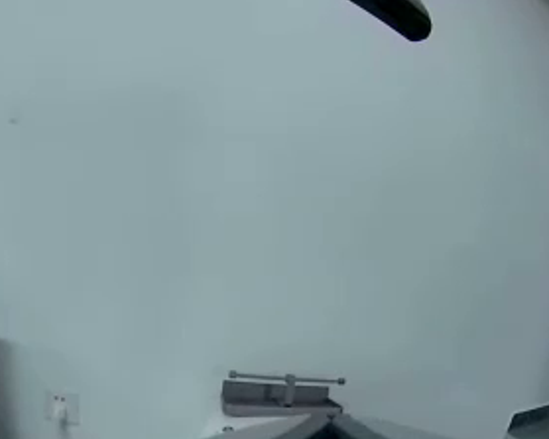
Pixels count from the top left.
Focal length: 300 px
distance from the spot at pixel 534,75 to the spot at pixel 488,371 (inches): 52
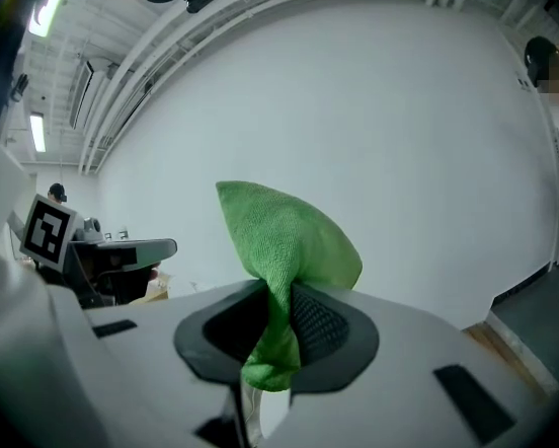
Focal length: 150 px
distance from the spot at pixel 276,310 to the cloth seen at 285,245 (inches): 2
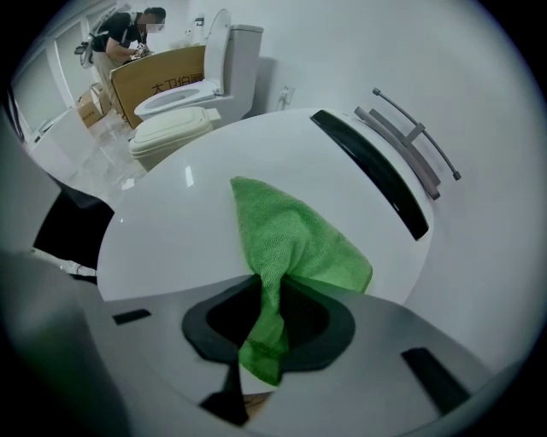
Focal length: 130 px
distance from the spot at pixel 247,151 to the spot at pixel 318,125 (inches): 6
